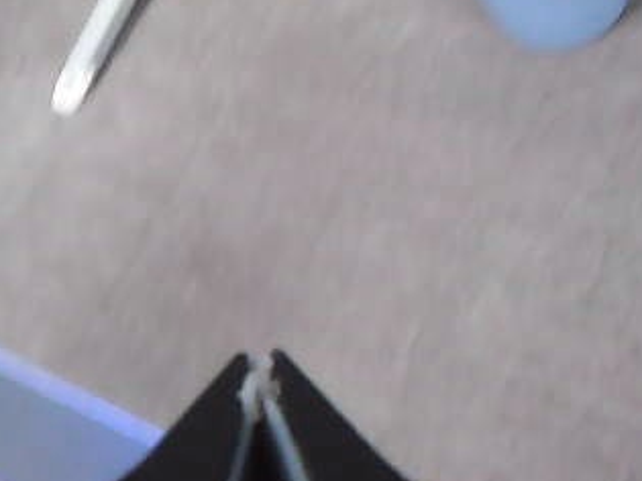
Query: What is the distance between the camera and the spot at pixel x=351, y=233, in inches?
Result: 15.6 in
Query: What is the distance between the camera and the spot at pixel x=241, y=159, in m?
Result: 0.432 m
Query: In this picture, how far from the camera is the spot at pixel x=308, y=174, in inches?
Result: 16.4 in
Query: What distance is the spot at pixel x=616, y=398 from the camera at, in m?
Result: 0.337 m
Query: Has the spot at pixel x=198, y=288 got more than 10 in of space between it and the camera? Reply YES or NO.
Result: YES
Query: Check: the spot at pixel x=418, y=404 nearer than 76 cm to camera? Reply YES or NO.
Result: YES
